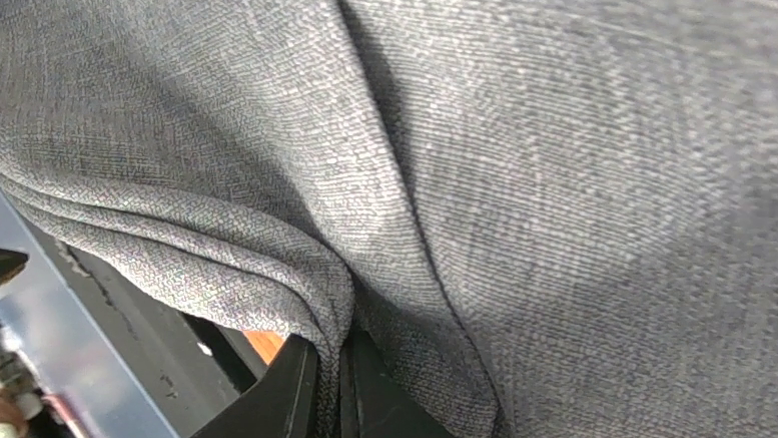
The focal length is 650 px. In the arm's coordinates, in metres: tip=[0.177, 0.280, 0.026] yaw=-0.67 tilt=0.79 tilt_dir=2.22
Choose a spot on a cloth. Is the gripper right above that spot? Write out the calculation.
Cloth: at (565, 134)
Where the gripper would land: (352, 318)
Offset right in the image ≈ 0.039 m
Offset up in the image ≈ 0.062 m
Image right, in the arm's axes = (cos(yaw), sin(yaw)) = (cos(-0.67), sin(-0.67)) = (0.784, -0.621)
Image up, in the arm's axes = (-sin(yaw), cos(yaw)) = (0.621, 0.784)
Move = offset right × image right + offset up × image up = 0.039 × (0.784, -0.621) + 0.062 × (0.621, 0.784) = (0.069, 0.024) m
Target = tip + move = (0.177, 0.280) + (0.069, 0.024) = (0.246, 0.304) m
Length of the move = √(0.069² + 0.024²) = 0.073 m
Lined up (within 0.02 m)? 0.073 ≥ 0.02, so no
